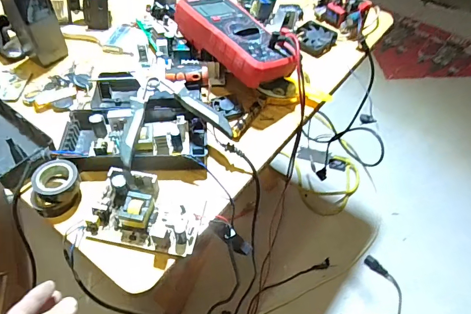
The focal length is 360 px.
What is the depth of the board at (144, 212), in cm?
39.5
